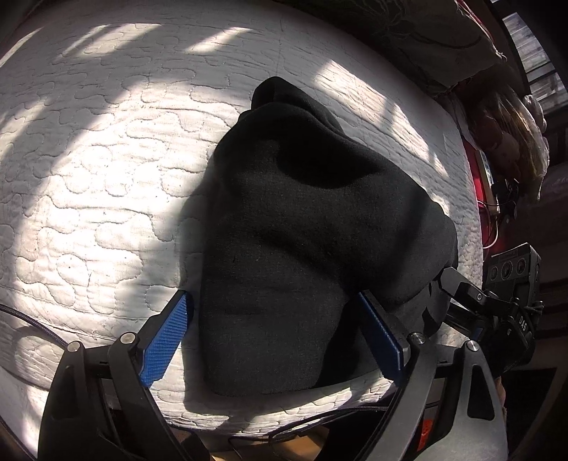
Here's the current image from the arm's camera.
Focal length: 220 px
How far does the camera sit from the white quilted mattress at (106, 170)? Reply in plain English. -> From the viewpoint of this photo, the white quilted mattress at (106, 170) is 8.9 centimeters away.
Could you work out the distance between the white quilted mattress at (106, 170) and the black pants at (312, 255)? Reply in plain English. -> The distance from the white quilted mattress at (106, 170) to the black pants at (312, 255) is 11.6 centimeters.
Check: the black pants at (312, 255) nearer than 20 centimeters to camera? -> Yes.
